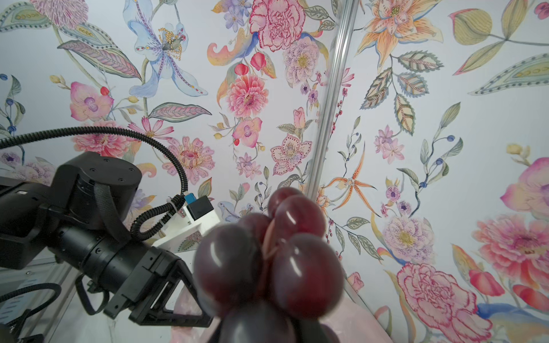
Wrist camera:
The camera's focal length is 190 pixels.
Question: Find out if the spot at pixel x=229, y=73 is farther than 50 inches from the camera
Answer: no

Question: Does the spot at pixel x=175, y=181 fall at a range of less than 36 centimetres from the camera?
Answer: no

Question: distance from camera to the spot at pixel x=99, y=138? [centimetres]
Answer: It's about 50.8 centimetres away.

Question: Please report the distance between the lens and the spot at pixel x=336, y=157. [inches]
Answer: 26.9 inches from the camera.

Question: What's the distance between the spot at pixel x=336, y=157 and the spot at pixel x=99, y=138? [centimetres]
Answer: It's about 71.4 centimetres.

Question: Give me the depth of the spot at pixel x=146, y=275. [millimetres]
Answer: That's 206 millimetres.

